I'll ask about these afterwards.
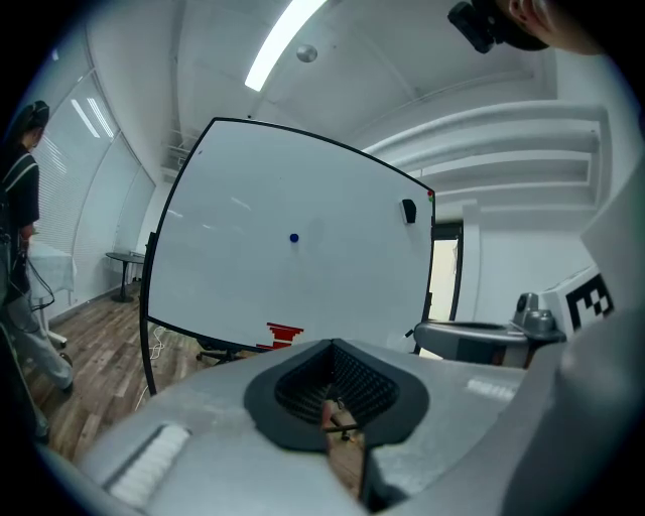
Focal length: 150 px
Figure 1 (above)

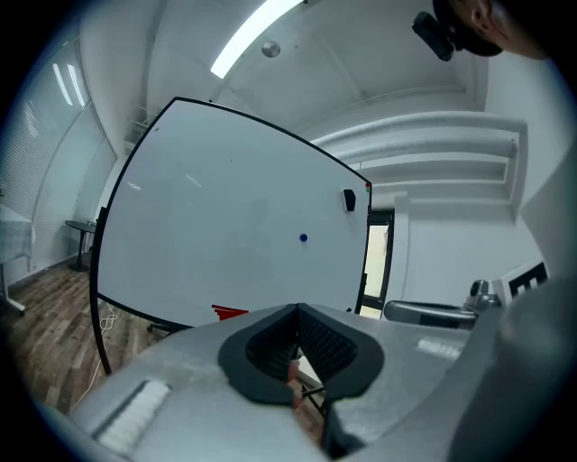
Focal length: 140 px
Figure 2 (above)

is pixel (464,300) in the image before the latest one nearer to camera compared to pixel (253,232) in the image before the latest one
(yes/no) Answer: no
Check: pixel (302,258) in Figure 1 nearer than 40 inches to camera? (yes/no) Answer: yes
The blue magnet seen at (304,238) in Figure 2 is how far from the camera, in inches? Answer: About 21.9 inches.
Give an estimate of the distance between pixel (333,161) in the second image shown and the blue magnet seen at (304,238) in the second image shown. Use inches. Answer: Close to 17.7 inches.
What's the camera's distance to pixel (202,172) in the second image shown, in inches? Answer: Looks like 16.4 inches.
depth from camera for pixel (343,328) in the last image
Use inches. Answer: It's 2.5 inches away.
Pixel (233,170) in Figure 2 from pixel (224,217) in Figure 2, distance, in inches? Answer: About 7.0 inches, straight-line.
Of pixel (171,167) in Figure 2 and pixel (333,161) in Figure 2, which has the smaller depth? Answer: It's pixel (171,167) in Figure 2.
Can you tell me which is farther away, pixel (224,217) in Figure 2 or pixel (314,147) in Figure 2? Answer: Pixel (314,147) in Figure 2 is the more distant one.
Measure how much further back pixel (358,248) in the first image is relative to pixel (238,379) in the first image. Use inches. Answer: by 20.7 inches
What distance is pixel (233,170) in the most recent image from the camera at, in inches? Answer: Its depth is about 18.2 inches.
